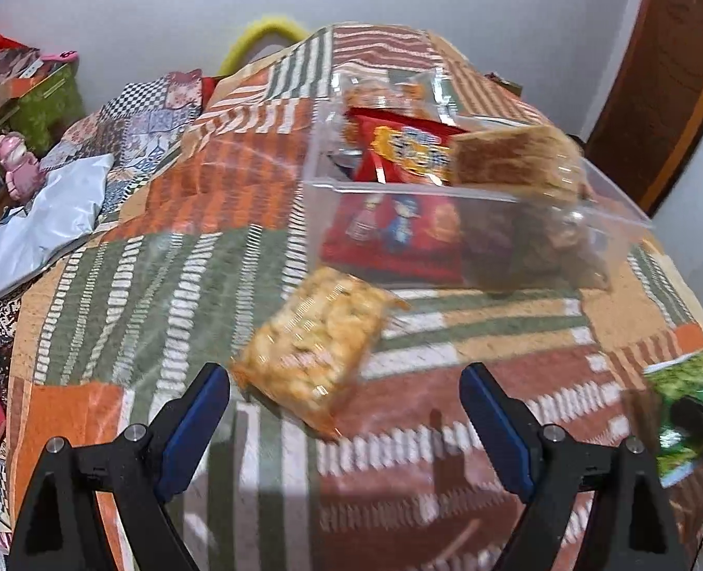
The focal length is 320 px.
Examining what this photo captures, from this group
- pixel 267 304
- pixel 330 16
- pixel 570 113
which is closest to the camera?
pixel 267 304

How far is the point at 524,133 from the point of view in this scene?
0.134 metres

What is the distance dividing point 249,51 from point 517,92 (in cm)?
124.0

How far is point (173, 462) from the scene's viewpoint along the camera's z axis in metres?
0.062

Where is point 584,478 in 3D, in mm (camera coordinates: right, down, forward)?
(58, 48, 52)

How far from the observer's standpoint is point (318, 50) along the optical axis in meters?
0.445

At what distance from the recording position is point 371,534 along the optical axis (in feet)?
0.357

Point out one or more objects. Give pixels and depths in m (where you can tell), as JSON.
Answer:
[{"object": "wooden door", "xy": [667, 65]}, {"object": "pink toy", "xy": [19, 164]}, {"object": "clear plastic bin", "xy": [609, 206]}, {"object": "yellow snack bag", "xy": [312, 344], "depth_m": 0.140}, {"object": "green crate", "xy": [52, 106]}]

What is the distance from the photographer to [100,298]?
0.178 metres

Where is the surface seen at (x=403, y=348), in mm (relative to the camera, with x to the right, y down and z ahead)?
(28, 34, 171)

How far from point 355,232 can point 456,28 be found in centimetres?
165.1

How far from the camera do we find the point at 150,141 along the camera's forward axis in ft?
2.112

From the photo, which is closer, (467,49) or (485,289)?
(485,289)

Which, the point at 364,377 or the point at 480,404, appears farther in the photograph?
the point at 364,377

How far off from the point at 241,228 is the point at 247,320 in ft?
0.249

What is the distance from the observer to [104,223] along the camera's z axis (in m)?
0.264

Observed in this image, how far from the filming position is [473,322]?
0.182m
